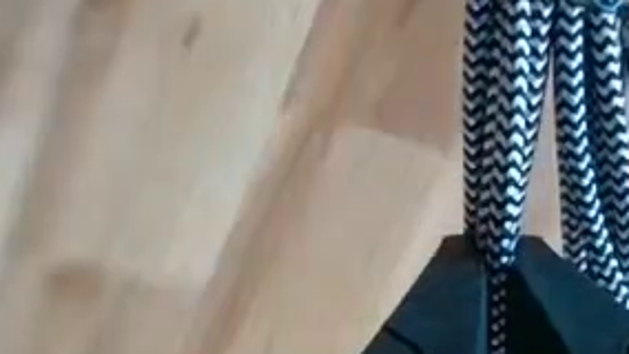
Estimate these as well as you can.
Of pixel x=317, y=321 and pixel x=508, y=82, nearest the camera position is pixel x=508, y=82.
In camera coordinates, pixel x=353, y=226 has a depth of 178 mm.
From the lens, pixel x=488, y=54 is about 93 mm away.
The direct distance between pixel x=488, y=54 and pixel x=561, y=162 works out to 20 mm.
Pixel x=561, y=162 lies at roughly 99 mm from the camera.
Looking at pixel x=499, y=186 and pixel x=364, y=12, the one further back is pixel x=364, y=12.
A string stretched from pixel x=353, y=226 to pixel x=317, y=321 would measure 28 mm.
